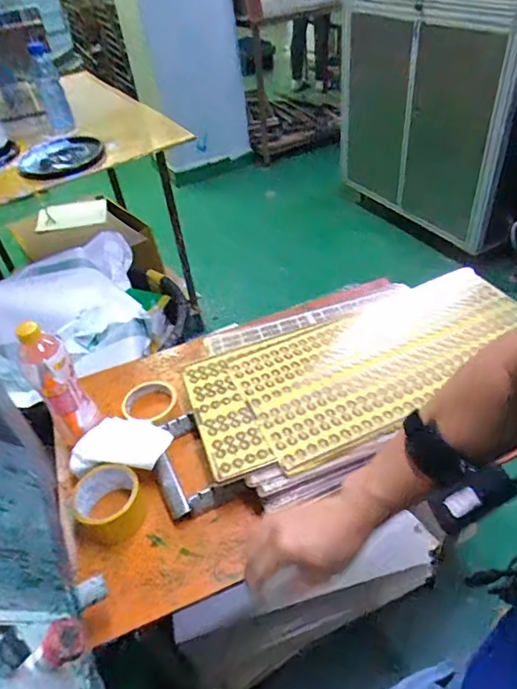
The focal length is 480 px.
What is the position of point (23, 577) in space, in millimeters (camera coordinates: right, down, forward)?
(-244, 242, 505)

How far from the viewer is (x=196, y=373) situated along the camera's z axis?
0.811 metres

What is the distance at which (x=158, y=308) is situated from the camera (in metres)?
1.198

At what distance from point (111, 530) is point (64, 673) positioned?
0.229m

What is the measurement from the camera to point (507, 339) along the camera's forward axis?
39.3 centimetres

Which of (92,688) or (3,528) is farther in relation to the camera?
(3,528)

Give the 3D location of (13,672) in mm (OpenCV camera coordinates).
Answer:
(-210, 282, 418)

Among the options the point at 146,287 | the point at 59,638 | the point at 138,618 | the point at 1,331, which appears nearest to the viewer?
the point at 59,638

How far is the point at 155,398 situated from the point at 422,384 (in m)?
0.453

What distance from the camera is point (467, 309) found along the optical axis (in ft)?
2.786

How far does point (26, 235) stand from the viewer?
7.048 feet

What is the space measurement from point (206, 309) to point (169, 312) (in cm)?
79.0

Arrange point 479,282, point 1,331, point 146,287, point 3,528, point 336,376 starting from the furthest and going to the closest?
1. point 146,287
2. point 1,331
3. point 479,282
4. point 336,376
5. point 3,528

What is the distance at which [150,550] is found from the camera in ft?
2.167

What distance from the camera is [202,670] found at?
0.987 metres

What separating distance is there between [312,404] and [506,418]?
0.365 meters

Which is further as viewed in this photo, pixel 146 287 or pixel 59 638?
pixel 146 287

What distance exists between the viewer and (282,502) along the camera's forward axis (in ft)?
2.093

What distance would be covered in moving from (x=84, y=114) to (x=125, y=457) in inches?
47.00

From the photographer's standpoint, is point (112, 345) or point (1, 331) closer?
point (112, 345)

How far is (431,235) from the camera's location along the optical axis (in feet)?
7.581

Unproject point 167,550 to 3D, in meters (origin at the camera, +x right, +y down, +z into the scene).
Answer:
(-0.121, 0.276, 0.646)

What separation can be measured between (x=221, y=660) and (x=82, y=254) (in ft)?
3.314
